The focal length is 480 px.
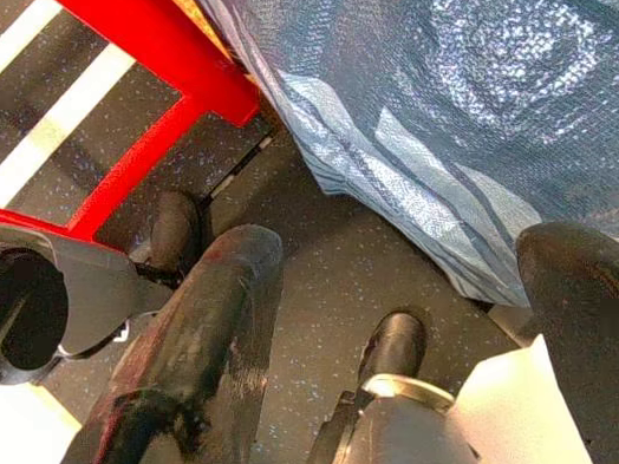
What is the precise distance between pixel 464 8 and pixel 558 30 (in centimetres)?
3.2

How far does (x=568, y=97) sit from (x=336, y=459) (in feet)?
0.728

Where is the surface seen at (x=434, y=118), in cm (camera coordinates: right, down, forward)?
(5.8, -5.2, 21.6)

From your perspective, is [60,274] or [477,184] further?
[60,274]

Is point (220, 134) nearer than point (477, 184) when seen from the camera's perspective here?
No

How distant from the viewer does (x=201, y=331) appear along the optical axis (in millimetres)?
63

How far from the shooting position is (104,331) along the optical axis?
1.450 ft

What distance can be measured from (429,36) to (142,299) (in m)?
0.435

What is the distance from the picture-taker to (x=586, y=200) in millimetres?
194

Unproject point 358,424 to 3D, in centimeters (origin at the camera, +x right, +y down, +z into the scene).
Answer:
(2.8, 11.1, 27.6)

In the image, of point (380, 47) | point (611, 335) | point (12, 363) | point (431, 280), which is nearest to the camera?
point (611, 335)

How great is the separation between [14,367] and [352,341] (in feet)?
1.323

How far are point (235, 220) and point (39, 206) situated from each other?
11.23 inches

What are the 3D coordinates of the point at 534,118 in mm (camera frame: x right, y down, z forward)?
(85, -43, 173)

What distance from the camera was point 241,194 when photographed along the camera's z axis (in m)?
0.663

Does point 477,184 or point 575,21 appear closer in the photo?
point 575,21

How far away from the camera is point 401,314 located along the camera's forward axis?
2.030 feet

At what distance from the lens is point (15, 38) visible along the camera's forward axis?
70.0cm

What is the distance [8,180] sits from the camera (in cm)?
70.4

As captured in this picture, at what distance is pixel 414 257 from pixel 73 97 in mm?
528

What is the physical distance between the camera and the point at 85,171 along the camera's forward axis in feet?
2.253

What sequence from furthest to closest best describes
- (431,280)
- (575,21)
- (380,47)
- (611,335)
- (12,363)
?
(431,280) > (12,363) > (380,47) > (575,21) > (611,335)

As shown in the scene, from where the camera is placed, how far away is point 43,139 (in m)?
0.696
